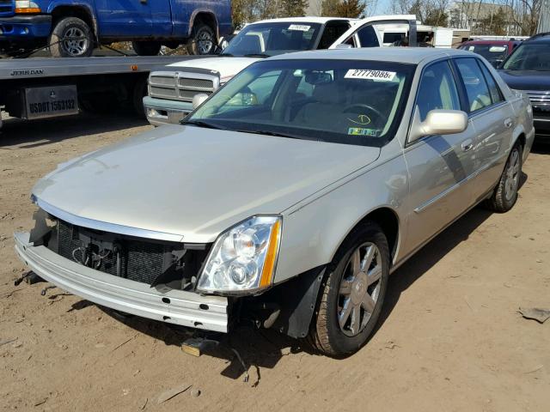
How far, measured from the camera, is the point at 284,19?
31.0 ft

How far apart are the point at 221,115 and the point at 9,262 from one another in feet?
6.44

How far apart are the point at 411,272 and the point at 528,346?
1.13 metres

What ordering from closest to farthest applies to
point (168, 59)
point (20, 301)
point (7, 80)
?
point (20, 301) → point (7, 80) → point (168, 59)

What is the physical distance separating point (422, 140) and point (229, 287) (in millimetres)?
1817

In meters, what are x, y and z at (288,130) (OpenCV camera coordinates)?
(0.09, -0.49, 3.78)

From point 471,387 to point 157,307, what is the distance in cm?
166

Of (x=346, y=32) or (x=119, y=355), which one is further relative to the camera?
(x=346, y=32)

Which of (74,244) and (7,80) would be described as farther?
(7,80)

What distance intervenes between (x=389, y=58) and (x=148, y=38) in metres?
8.38

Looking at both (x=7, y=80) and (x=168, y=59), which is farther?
(x=168, y=59)

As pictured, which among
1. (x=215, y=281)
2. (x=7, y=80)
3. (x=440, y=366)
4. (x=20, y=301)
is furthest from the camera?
(x=7, y=80)

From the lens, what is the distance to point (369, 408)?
2.85m

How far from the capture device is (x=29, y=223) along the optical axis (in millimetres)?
5262

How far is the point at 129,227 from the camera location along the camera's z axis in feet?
8.88

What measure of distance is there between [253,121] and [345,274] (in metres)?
1.41

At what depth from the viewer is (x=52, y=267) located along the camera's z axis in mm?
3053

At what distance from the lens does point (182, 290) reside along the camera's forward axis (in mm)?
2684

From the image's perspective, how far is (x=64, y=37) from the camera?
9562mm

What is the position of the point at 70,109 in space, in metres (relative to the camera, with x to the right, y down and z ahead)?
(-3.37, -1.59, 9.52)

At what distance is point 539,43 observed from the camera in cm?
1009

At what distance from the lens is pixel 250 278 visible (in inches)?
102

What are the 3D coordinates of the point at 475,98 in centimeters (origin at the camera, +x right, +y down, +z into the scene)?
(165, -89, 477)
